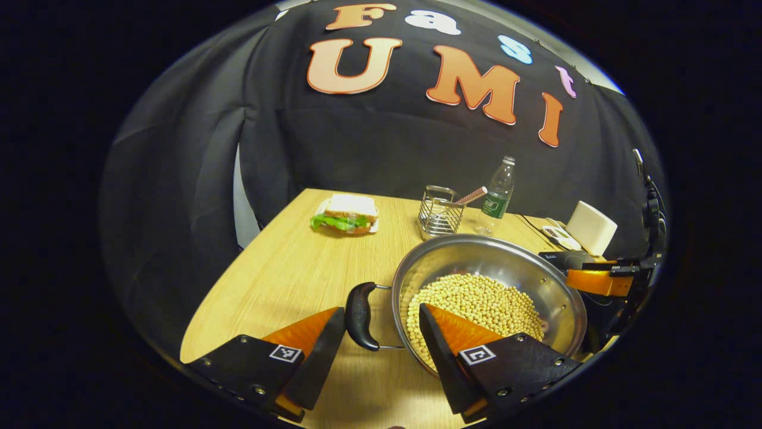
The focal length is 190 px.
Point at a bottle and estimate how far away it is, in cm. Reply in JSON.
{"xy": [501, 183], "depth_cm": 38.5}
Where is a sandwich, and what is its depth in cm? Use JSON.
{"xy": [350, 213], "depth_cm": 35.9}
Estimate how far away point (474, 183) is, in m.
0.65
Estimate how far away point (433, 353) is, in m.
0.09
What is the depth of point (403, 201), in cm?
56.5
